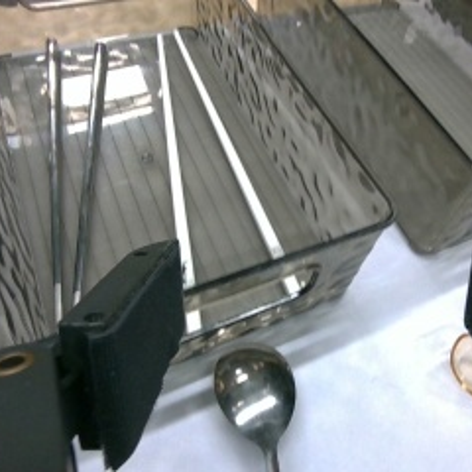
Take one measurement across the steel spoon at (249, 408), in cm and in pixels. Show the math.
Actual size ≈ 3.2 cm
Opposite edges: (221, 408), (294, 408)
Size in pixels = 294 - 221 = 73 px
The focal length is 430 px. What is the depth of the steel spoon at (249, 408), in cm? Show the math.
Depth = focal length * actual size / size in pixels = 430 * 3.2 / 73 = 18.8 cm
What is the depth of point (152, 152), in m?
0.271
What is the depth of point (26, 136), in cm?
26.5
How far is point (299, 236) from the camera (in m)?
0.250
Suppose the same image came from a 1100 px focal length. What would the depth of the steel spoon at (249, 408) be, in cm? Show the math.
Depth = focal length * actual size / size in pixels = 1100 * 3.2 / 73 = 48.2 cm
